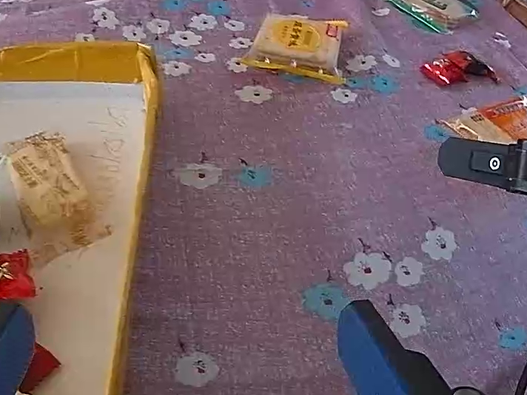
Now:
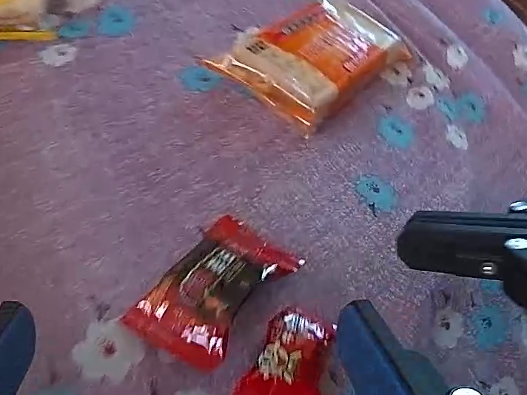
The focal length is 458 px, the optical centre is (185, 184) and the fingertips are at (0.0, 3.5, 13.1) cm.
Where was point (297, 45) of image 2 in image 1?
[503, 123]
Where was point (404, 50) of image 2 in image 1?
out of view
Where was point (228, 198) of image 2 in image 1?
[449, 207]
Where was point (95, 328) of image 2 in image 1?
[360, 256]
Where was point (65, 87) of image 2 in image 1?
[349, 117]
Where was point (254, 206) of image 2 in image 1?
[465, 216]
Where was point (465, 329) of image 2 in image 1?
out of view
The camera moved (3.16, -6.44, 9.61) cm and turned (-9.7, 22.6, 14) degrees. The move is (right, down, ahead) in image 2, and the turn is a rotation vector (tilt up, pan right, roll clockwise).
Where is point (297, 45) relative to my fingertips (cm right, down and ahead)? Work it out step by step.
Same point in image 1: (503, 123)
Lens distortion: too large to triangulate
Depth by eye ~ 23.2 cm
Right of the camera ~ 6.0 cm
Down from the camera ~ -7.4 cm
Offset = (right, down, depth) - fingertips = (6.0, -7.4, 23.2) - (0.0, 3.5, 13.1) = (6.0, -10.9, 10.1) cm
Would the fingertips close on that exact spot? no
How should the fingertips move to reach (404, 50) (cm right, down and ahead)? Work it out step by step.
Same point in image 1: out of view, so can't triangulate
Depth by eye ~ 26.3 cm
Right of the camera ~ 14.2 cm
Down from the camera ~ -8.7 cm
Offset = (right, down, depth) - fingertips = (14.2, -8.7, 26.3) - (0.0, 3.5, 13.1) = (14.2, -12.2, 13.2) cm
Would the fingertips close on that exact spot? no
